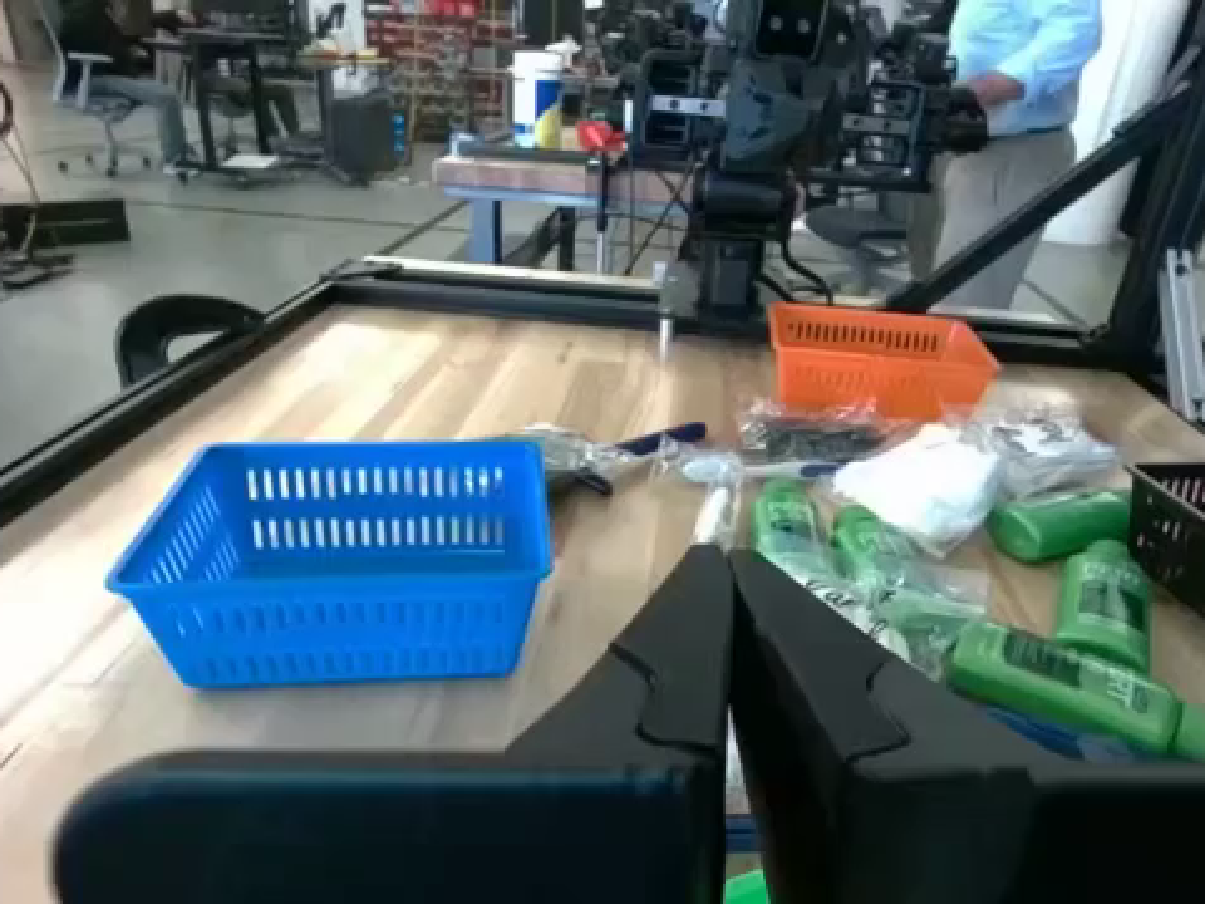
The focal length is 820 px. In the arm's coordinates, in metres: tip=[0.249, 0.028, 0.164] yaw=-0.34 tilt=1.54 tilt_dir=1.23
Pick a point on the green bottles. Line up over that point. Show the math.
Green bottles: at (1053, 674)
Going straight down, the gripper lands: below the picture
Gap right in the picture ~ 0.160 m
Gap up in the picture ~ 0.178 m
Picture right, in the arm's axes = (cos(yaw), sin(yaw)) = (cos(-0.34), sin(-0.34)) = (0.943, -0.333)
Picture up, in the arm's axes = (-sin(yaw), cos(yaw)) = (0.333, 0.943)
Move = gap right * picture right + gap up * picture up = 0.160 * (0.943, -0.333) + 0.178 * (0.333, 0.943) = (0.210, 0.115) m
New position = tip + move = (0.249, 0.028) + (0.210, 0.115) = (0.459, 0.143) m
Distance to move = sqrt(0.210**2 + 0.115**2) = 0.239 m
Already lined up (within 0.02 m)? 0.239 >= 0.02, so no
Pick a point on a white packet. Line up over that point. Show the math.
White packet: at (937, 478)
Going straight down, the gripper lands: below the picture
Gap right in the picture ~ 0.157 m
Gap up in the picture ~ 0.325 m
Picture right, in the arm's axes = (cos(yaw), sin(yaw)) = (cos(-0.34), sin(-0.34)) = (0.943, -0.333)
Picture up, in the arm's axes = (-sin(yaw), cos(yaw)) = (0.333, 0.943)
Move = gap right * picture right + gap up * picture up = 0.157 * (0.943, -0.333) + 0.325 * (0.333, 0.943) = (0.256, 0.254) m
New position = tip + move = (0.249, 0.028) + (0.256, 0.254) = (0.505, 0.282) m
Distance to move = sqrt(0.256**2 + 0.254**2) = 0.361 m
Already lined up (within 0.02 m)? 0.361 >= 0.02, so no
